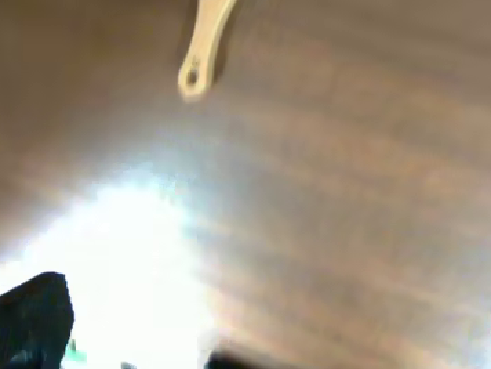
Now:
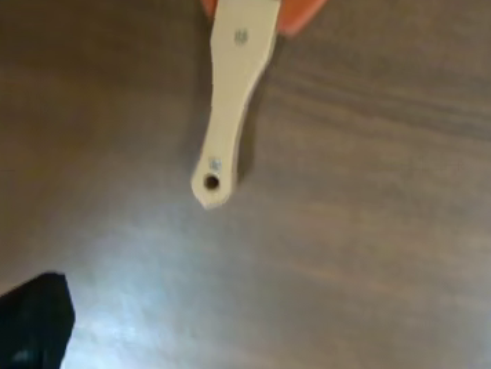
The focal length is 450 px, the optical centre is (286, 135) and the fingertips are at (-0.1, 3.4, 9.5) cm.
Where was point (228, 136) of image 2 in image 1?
[207, 44]
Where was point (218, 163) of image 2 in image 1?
[197, 63]
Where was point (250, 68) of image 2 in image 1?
out of view
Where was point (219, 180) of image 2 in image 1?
[197, 77]
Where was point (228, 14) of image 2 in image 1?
out of view
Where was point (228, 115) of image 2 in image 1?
[208, 26]
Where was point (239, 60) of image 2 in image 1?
out of view
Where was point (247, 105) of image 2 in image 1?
[224, 21]
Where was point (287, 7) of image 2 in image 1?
out of view
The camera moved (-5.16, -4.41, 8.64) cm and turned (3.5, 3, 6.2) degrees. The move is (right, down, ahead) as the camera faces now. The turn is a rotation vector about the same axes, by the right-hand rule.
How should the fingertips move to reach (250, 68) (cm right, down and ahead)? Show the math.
In image 1: out of view, so can't triangulate
Depth ≈ 25.1 cm
Right of the camera = (x - centre x) * depth / focal length = (250 - 286) * 25.1 / 450 = -2.0 cm
Down from the camera = (y - centre y) * depth / focal length = (68 - 135) * 25.1 / 450 = -3.7 cm
From the fingertips = (right, down, depth) - fingertips = (-2.0, -3.7, 25.1) - (-0.1, 3.4, 9.5) = (-1.9, -7.1, 15.6) cm
Is that point where the fingertips would close? no
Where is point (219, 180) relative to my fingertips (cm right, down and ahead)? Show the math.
In image 1: (197, 77)
Lens distortion: small
Without the rotation = (197, 77) rotated by (-3.5, -3, -6.2) degrees = (168, 115)
Parallax in y = 115 - 180 = -65 px
Pixels from centre = 115 - 135 = -20 px
Depth = (focal length * move down - pixels from centre * move ahead) / parallax = (450 * (-4.41) - (-20) * 8.64) / (-65) = (-1984.5 - (-172.8)) / (-65) = -1811.7 / (-65) = 27.9 cm
Right of the camera = (x - centre x) * depth / focal length = (219 - 286) * 27.9 / 450 = -4.2 cm
Down from the camera = (y - centre y) * depth / focal length = (180 - 135) * 27.9 / 450 = 2.8 cm
From the fingertips = (right, down, depth) - fingertips = (-4.2, 2.8, 27.9) - (-0.1, 3.4, 9.5) = (-4.1, -0.6, 18.4) cm
Is that point where the fingertips would close? no
